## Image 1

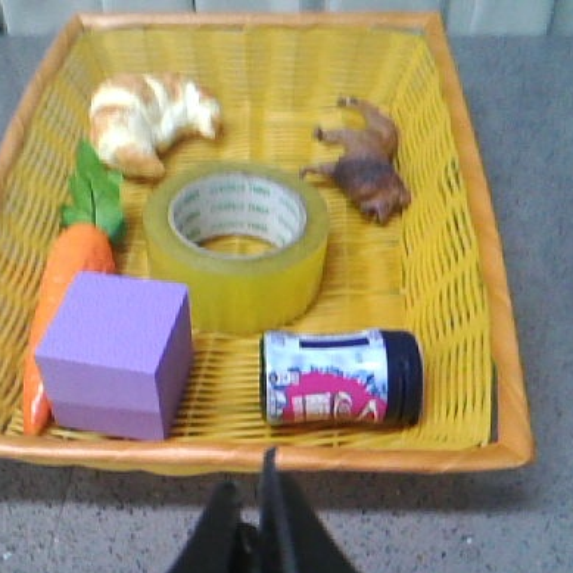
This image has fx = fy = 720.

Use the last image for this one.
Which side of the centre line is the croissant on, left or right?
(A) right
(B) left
(B)
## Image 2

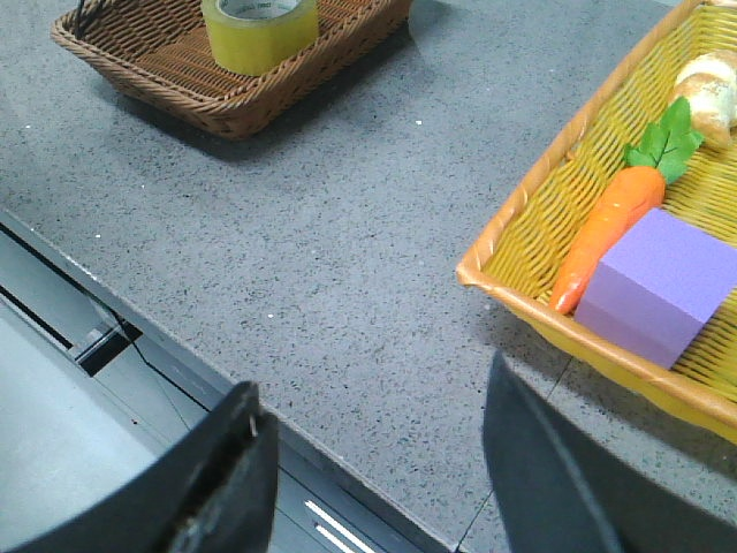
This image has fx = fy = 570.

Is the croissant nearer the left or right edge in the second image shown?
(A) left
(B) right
(B)
